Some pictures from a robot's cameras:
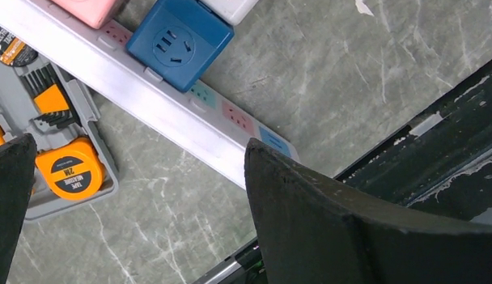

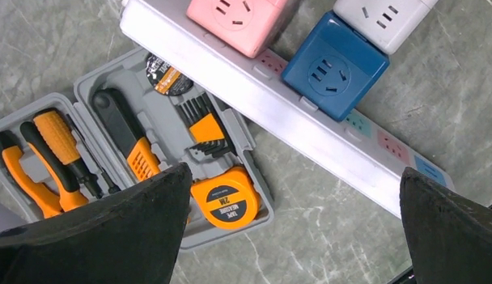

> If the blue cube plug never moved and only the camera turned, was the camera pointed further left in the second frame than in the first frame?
yes
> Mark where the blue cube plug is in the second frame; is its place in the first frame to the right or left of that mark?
left
